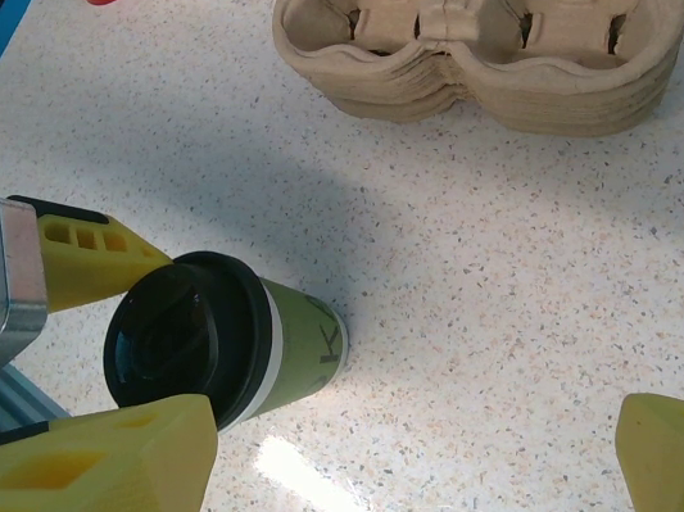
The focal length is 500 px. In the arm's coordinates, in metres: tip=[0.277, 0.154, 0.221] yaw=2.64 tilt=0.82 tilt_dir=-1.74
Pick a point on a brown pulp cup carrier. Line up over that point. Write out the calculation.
Brown pulp cup carrier: pixel (547, 21)
Where the gripper would land: (539, 397)
Offset right in the picture ≈ 0.028 m
Offset up in the picture ≈ 0.194 m
Picture right, in the arm's axes = (cos(yaw), sin(yaw)) = (cos(2.64), sin(2.64)) = (-0.877, 0.481)
Picture up, in the arm's axes = (-sin(yaw), cos(yaw)) = (-0.481, -0.877)
Move = offset right * picture right + offset up * picture up = 0.028 * (-0.877, 0.481) + 0.194 * (-0.481, -0.877) = (-0.118, -0.157) m
New position = tip + move = (0.277, 0.154) + (-0.118, -0.157) = (0.159, -0.003) m
Length of the move = sqrt((-0.118)^2 + (-0.157)^2) = 0.196 m
Lined up before moving (within 0.02 m)? 0.196 >= 0.02, so no
